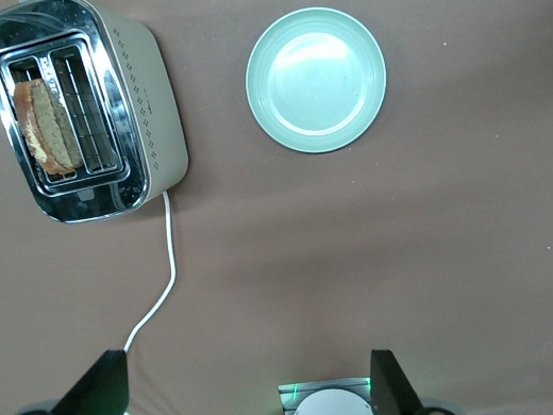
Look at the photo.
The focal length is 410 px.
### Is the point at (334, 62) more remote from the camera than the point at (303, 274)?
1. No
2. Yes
1

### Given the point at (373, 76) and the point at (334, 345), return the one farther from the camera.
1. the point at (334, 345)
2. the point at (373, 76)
1

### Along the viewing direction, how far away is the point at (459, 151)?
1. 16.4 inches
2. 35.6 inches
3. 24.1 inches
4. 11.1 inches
3

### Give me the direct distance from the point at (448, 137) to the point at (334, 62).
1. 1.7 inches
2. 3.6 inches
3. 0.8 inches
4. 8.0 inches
4

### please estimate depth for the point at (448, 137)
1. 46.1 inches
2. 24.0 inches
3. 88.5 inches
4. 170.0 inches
2

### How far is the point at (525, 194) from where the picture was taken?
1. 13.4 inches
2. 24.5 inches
2

